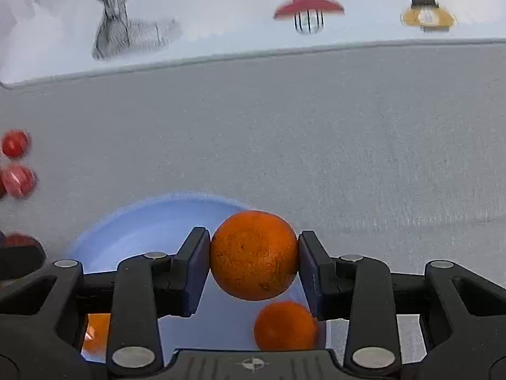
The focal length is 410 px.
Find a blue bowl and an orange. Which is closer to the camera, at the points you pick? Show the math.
Blue bowl: pixel (150, 224), depth: about 28.8 cm
Orange: pixel (253, 249), depth: about 13.3 cm
Compare the depths: 13.3 < 28.8
Closer to the camera: orange
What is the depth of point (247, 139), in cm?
34.8
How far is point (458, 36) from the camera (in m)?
0.388
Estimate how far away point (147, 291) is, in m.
0.081
